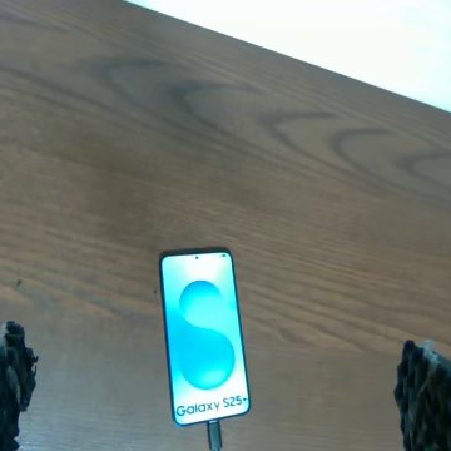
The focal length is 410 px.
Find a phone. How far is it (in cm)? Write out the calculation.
Location: (208, 376)
Edges: (196, 249), (212, 419)
Size in pixels = √((212 - 196)² + (419 - 249)²) = 171 px
Real size ≈ 16.0 cm
Depth = focal length · real size / size in pixels = 410 · 16.0 / 171 = 38.4 cm
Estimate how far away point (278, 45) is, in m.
0.508
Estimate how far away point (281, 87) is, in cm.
50.6
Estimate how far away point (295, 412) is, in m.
0.408
